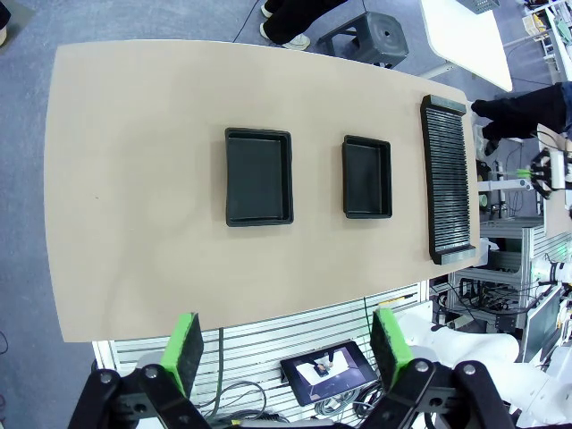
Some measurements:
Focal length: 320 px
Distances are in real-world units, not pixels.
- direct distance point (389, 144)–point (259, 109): 330mm
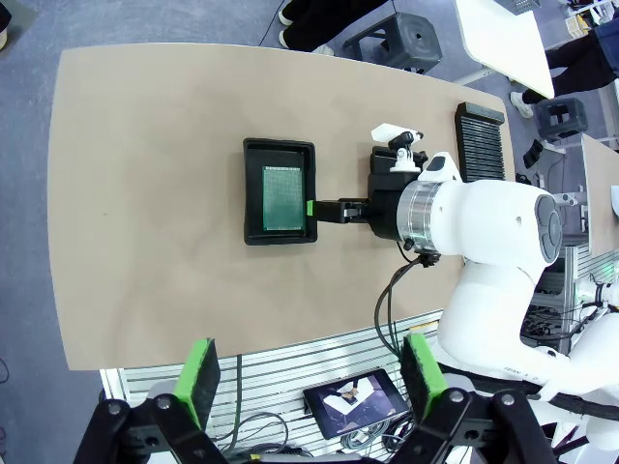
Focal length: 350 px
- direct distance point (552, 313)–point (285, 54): 2484mm
